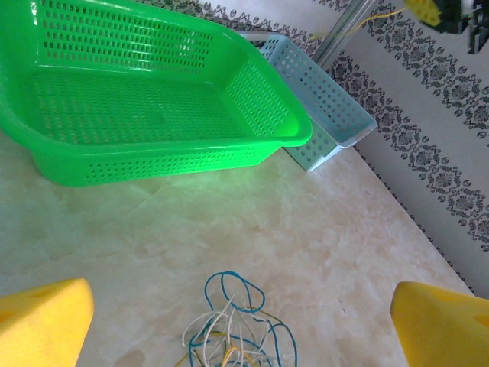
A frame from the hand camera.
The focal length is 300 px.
Along the approach direction, how far is the green basket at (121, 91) past the fingertips? In cm, please. Reply in plain English. Answer: Around 37.5 centimeters forward.
Up or down from the gripper's aim in the wrist cam: how far to the green basket? In cm, please. Reply in plain English. Answer: Approximately 0.6 centimeters up.
Estimate how far the green basket sits to the left or right of the gripper tips. In cm, please. Reply in plain English. Answer: Close to 17.4 centimeters to the left.
